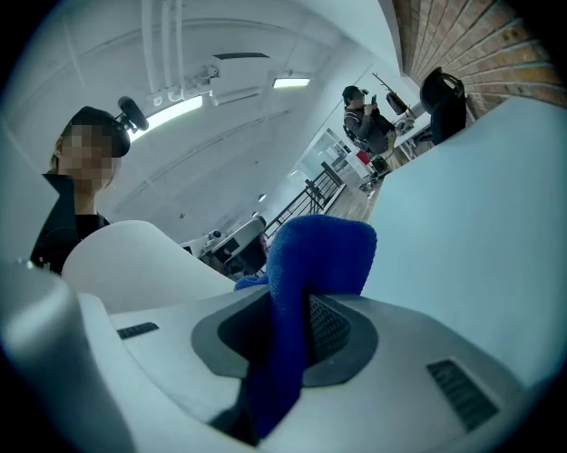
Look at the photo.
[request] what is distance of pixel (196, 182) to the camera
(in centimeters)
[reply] The camera is 338.6 cm from pixel (196, 182).
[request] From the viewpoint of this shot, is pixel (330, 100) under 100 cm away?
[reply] no
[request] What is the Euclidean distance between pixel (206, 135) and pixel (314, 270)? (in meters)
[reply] Around 3.632 m, point to point.
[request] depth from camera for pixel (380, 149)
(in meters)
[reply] It's about 1.189 m away.
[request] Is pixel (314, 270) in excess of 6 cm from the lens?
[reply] yes
